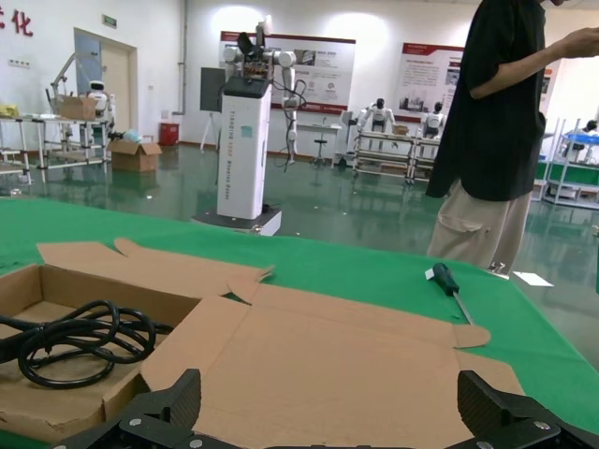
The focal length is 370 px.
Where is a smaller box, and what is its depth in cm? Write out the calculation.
Pixel: (132, 156)
Edges: (112, 154), (157, 158)
Apparent size = √((157 − 112)² + (158 − 154)²) = 45 px
Real size ≈ 59.0 cm
Depth = focal length × real size ÷ apparent size = 370 × 59.0 ÷ 45 = 485.1 cm
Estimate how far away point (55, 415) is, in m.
0.315
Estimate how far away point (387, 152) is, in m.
5.840
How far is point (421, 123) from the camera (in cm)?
597.3
